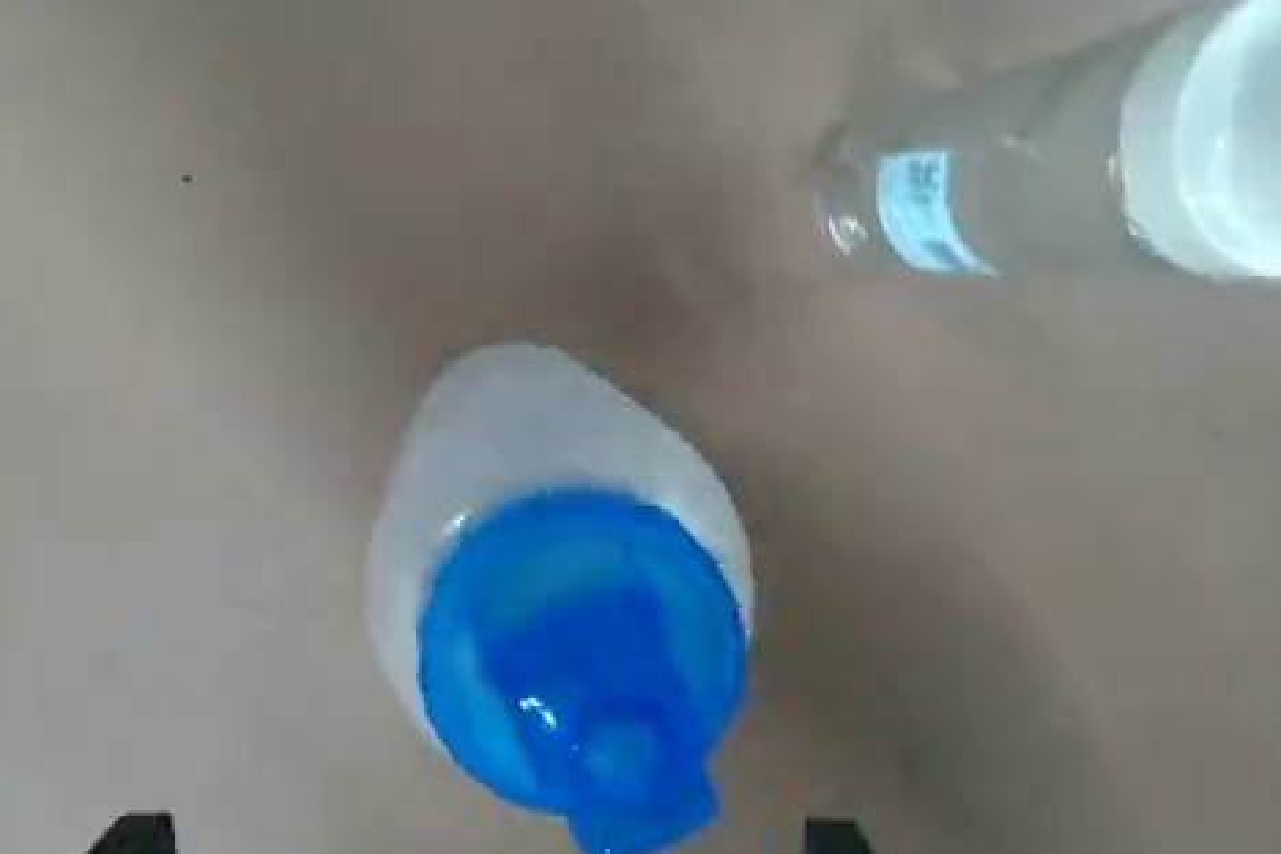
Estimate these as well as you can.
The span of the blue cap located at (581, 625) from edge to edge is 6 cm.
